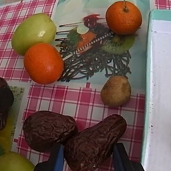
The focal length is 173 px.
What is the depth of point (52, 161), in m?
0.097
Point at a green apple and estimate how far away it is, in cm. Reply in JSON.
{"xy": [34, 32], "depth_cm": 15.1}
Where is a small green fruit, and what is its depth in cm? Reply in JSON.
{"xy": [12, 169], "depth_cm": 12.1}
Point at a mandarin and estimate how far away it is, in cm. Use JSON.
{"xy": [124, 15], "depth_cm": 14.2}
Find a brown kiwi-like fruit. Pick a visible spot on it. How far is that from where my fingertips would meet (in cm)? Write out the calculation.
Where the fingertips would meet: at (88, 151), depth: about 12.9 cm
Brown kiwi-like fruit: at (115, 91), depth: about 13.3 cm
Ahead = object depth - fingertip depth = 13.3 - 12.9 = 0.4 cm
Right of the fingertips: about 2.1 cm
Down from the fingertips: about -4.7 cm
Distance = sqrt(ahead^2 + right^2 + down^2) = sqrt(0.4^2 + 2.1^2 + (-4.7)^2) = 5.2 cm
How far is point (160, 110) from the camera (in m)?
0.139
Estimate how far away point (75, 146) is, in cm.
12.0
